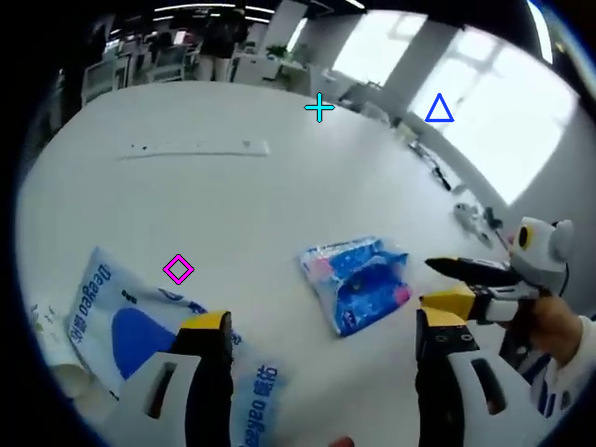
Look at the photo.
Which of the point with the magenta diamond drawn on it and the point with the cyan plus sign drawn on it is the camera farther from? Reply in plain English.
Between the point with the magenta diamond drawn on it and the point with the cyan plus sign drawn on it, the object deeper in the scene is the point with the cyan plus sign drawn on it.
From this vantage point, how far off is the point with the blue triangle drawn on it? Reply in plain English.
The camera sees the point with the blue triangle drawn on it at a depth of 1.687 m.
